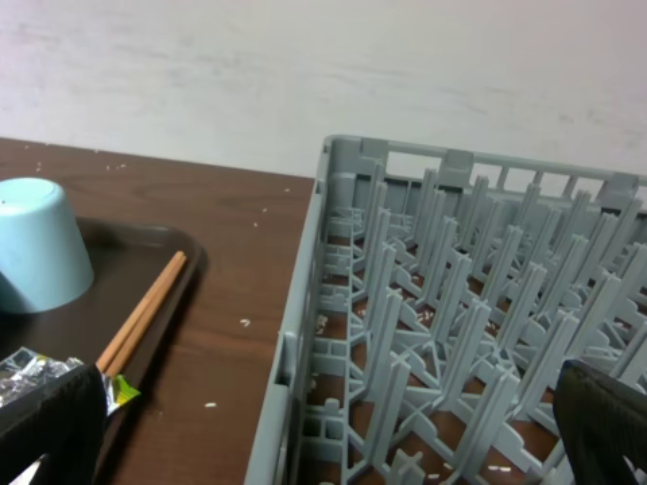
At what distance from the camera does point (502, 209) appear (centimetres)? 42.9
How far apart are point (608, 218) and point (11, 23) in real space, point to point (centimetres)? 70.6
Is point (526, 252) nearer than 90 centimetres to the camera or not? Yes.
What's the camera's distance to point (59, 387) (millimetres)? 79
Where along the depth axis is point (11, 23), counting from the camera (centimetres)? 54.2
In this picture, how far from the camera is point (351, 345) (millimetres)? 326
